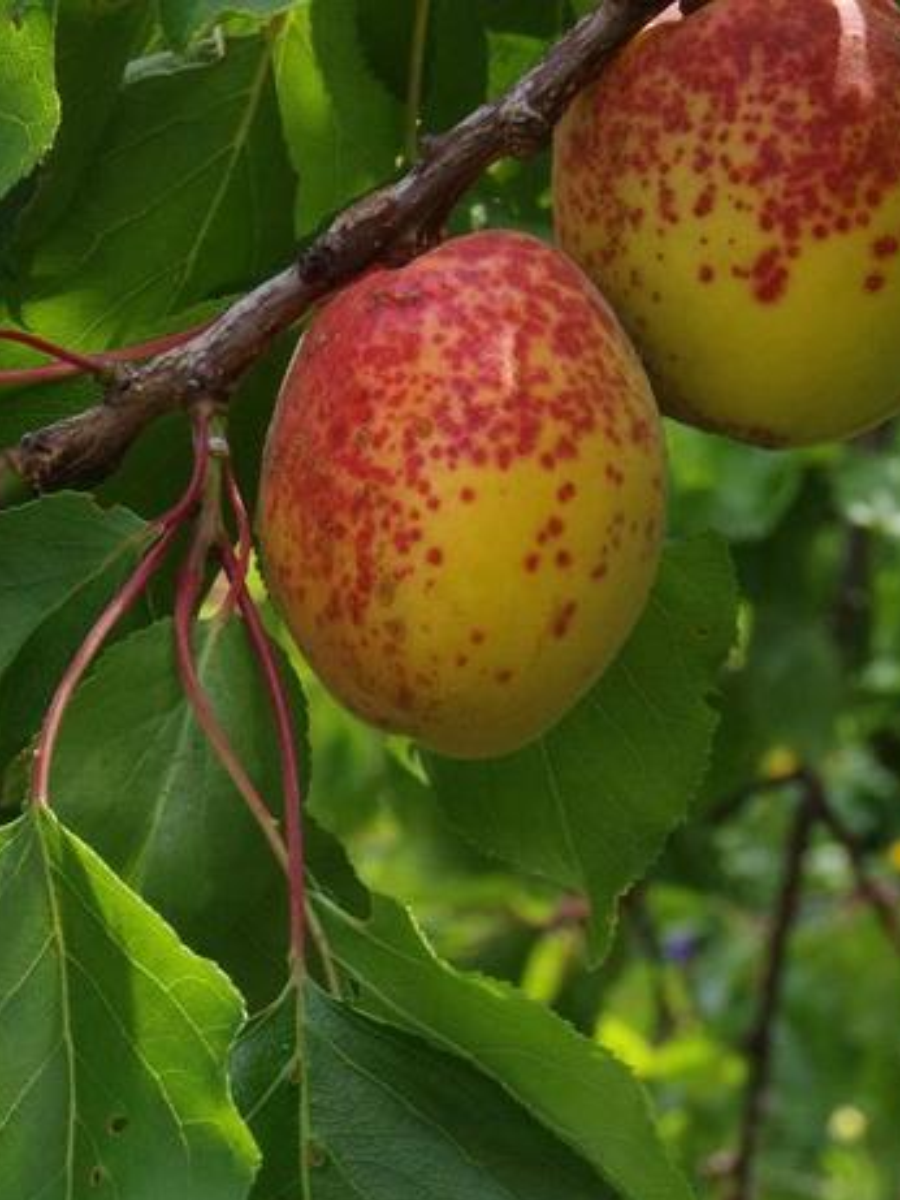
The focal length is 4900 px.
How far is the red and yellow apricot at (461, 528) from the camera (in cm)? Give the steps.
Edge pixels: (464, 234), (464, 760)
Actual size ≈ 5.1 cm
Size in pixels = 760 − 234 = 526 px
Distance = focal length × actual size / size in pixels = 4900 × 5.1 / 526 = 47.5 cm
